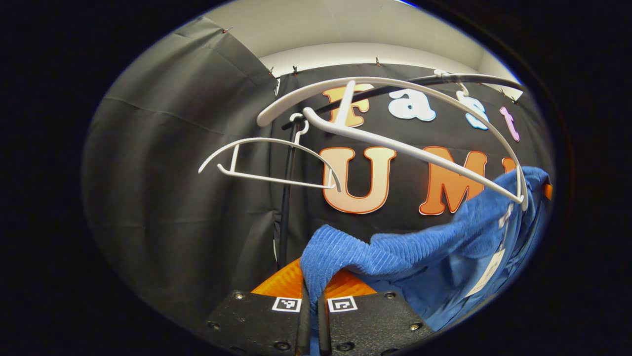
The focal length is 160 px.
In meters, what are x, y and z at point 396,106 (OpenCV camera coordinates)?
(0.376, -0.386, 0.580)

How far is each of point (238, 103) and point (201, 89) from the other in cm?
22.9

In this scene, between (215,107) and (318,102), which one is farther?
(318,102)

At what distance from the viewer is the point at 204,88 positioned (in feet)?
1.27

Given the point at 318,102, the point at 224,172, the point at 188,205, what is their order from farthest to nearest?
the point at 318,102, the point at 188,205, the point at 224,172

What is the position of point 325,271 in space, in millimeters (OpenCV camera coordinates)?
(7, 72, 94)

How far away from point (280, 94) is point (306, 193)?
73.5 centimetres

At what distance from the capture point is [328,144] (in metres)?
0.70

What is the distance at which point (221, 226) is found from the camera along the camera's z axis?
1.634ft

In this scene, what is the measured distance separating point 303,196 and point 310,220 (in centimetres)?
13.5

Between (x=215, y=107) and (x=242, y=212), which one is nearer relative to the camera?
(x=215, y=107)

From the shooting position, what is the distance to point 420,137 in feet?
1.74

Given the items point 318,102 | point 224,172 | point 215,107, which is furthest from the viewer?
point 318,102

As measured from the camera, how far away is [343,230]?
649mm

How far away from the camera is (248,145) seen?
67.7 cm

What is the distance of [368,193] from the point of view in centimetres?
61.4

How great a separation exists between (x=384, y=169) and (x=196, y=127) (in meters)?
0.73

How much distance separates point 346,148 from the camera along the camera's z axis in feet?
2.17

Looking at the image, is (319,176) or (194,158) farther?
(319,176)

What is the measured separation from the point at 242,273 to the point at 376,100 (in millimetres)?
1089

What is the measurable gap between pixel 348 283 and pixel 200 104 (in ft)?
2.19

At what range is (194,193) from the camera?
407mm

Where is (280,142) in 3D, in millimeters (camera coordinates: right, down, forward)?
(-72, -91, 319)
